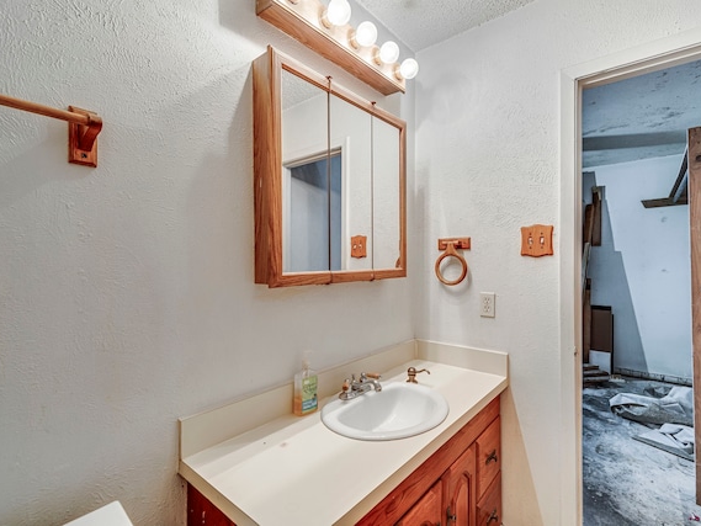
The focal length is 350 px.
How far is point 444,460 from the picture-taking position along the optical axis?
1065 mm

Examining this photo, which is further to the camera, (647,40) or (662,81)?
(662,81)

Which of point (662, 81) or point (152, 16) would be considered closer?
point (152, 16)

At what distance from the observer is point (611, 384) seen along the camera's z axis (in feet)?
11.4

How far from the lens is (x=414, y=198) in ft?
5.78

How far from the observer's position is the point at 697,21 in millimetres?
1120

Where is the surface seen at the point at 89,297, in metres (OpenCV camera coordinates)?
(-0.57, 0.08, 0.79)

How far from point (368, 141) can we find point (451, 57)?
671mm

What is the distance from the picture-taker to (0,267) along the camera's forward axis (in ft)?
2.25

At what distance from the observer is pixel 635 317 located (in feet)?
12.2

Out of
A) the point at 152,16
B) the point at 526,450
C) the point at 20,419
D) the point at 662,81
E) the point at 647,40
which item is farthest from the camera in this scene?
the point at 662,81

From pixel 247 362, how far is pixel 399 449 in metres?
0.50

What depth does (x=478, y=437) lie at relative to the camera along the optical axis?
51.3 inches

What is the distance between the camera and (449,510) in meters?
1.09

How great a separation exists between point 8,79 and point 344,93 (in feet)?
2.99

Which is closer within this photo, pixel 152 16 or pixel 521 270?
pixel 152 16

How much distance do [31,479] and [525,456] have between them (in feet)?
5.26

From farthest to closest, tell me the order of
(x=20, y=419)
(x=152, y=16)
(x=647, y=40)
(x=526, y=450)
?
1. (x=526, y=450)
2. (x=647, y=40)
3. (x=152, y=16)
4. (x=20, y=419)

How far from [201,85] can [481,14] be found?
1.26 m

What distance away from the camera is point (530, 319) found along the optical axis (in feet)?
4.73

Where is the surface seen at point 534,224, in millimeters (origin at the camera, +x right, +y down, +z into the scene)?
(762, -158, 1430)

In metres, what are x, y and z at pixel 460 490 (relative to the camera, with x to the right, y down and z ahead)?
(0.37, 0.76, 1.16)

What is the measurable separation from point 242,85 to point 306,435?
105 cm
